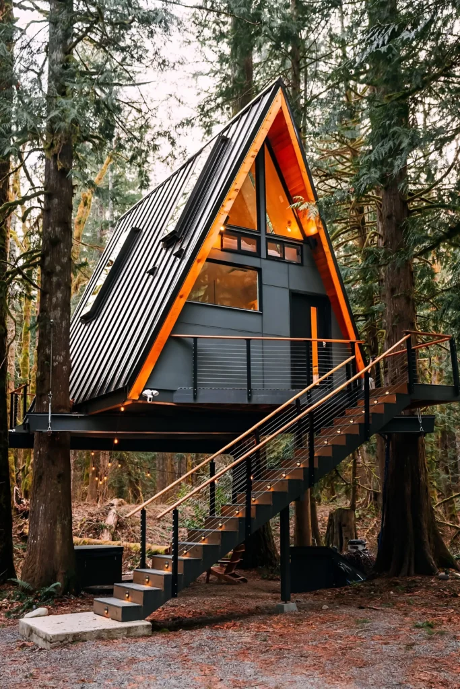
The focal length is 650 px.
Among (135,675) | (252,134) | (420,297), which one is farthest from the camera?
(420,297)

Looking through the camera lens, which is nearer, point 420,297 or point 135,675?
point 135,675

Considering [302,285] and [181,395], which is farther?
[302,285]

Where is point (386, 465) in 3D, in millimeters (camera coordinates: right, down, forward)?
(3251, 2519, 13398)

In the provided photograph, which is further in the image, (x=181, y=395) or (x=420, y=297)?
(x=420, y=297)

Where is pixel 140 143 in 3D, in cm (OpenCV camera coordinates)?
(-182, -408, 1312)

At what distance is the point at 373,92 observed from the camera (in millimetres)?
14789

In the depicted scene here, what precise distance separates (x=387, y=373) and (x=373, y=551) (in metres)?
8.84

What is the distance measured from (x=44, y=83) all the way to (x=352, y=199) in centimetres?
683

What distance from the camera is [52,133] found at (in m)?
11.2

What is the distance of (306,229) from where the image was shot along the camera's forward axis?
13648 mm

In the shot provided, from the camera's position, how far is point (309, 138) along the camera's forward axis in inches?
659

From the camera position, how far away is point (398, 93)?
1124 cm

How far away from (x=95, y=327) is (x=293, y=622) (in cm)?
815

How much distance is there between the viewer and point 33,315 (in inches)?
1036

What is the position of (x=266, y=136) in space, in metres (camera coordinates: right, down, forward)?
(0.73, -4.18, 12.98)

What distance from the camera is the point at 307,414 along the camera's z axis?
11.4 metres

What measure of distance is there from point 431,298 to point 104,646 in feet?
33.8

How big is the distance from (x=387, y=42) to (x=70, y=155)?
19.7 ft

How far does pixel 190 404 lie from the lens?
448 inches

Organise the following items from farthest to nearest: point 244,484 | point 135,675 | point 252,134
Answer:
point 252,134
point 244,484
point 135,675

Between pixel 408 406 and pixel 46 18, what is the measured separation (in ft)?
32.3

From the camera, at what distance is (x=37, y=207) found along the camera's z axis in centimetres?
1193
